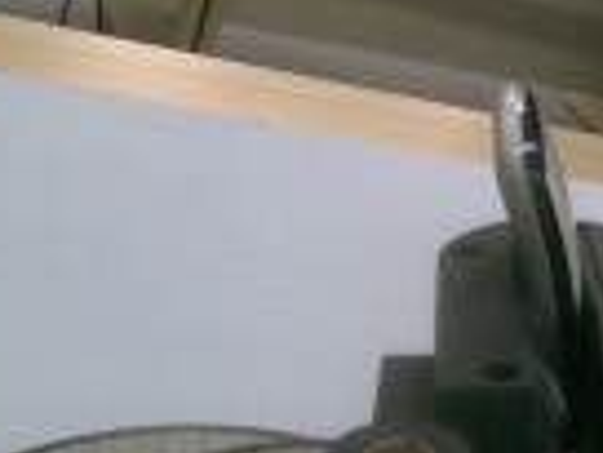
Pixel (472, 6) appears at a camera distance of 167.5 cm.
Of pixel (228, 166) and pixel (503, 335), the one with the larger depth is pixel (228, 166).
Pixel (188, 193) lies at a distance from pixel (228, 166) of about 2.8 cm.
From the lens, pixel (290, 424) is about 26.9 cm away.
